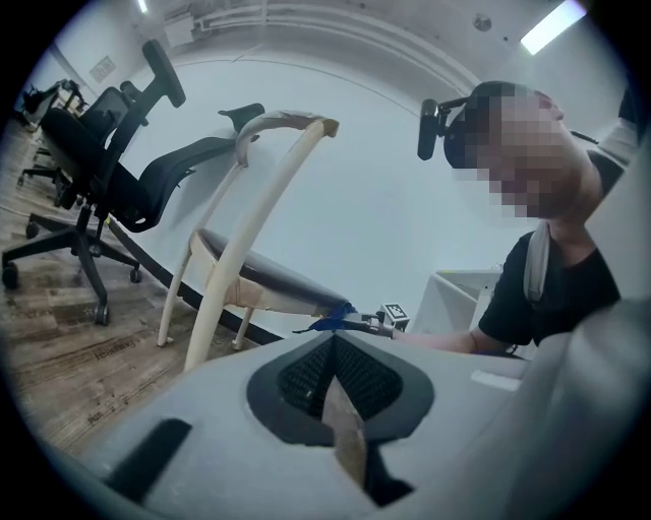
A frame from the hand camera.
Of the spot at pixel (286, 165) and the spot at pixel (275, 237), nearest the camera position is the spot at pixel (286, 165).
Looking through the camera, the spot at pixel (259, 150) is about 77 centimetres away.
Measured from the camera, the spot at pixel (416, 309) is 83 centimetres away.
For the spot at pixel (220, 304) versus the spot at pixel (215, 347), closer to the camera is the spot at pixel (220, 304).
